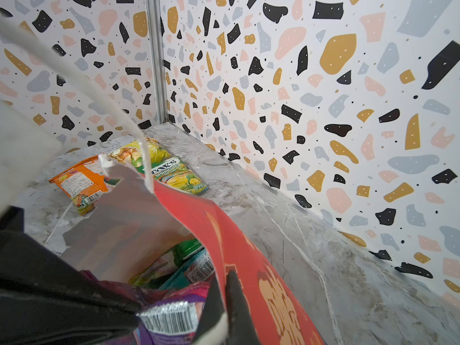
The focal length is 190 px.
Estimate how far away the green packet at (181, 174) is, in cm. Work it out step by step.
True span ≈ 15.4 cm
Endpoints: (155, 163), (207, 186)
Span in pixels = √((207 - 155)² + (186 - 163)²) = 57 px
Distance = focal length × true span / span in pixels = 190 × 15.4 / 57 = 51.3 cm
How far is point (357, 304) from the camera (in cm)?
34.3
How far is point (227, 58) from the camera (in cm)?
52.2
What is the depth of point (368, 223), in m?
0.434
